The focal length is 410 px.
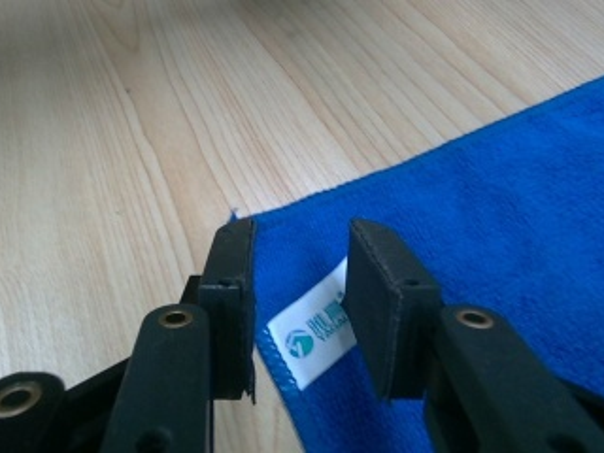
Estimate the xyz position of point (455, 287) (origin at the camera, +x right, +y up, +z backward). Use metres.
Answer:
(0.047, -0.019, -0.131)

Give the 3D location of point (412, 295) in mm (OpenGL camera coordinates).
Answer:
(19, -12, -74)

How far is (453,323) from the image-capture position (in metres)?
0.07

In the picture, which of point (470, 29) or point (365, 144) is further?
point (470, 29)

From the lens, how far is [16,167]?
158 mm

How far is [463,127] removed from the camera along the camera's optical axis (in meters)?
0.17

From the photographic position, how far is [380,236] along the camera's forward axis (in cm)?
9.3

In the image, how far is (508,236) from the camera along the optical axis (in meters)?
0.14

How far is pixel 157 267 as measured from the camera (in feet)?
0.45

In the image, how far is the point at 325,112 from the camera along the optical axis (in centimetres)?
17.0

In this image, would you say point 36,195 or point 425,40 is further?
point 425,40

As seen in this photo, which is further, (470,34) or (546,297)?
(470,34)

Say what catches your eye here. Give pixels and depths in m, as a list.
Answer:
- white label [314,336]: 0.124 m

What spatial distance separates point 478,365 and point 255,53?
0.556 feet

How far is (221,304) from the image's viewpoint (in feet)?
0.24

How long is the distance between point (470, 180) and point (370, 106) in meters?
0.05

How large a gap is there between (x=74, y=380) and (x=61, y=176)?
0.266 ft

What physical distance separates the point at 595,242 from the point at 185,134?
5.90 inches
